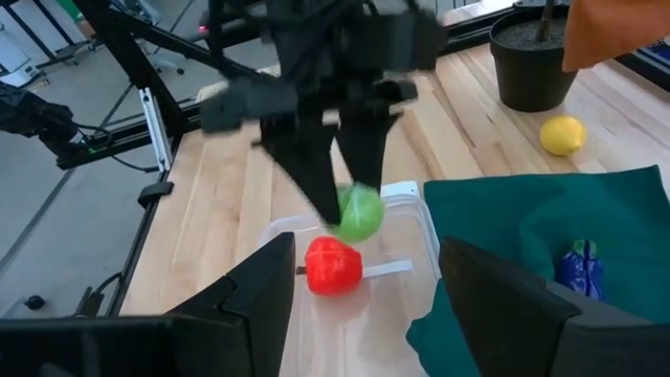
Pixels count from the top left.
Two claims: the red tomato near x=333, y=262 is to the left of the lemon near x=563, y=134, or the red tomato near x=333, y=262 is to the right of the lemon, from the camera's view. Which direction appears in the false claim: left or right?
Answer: Right
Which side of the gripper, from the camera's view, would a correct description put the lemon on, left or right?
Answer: Right
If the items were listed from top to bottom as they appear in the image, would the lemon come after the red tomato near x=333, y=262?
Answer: No
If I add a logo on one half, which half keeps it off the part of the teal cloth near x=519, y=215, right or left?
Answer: Left
